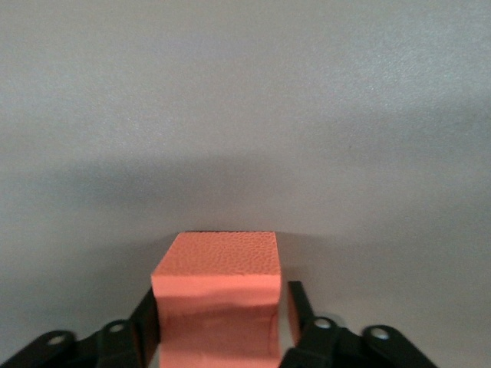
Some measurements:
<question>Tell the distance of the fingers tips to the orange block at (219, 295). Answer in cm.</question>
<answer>3.6cm</answer>
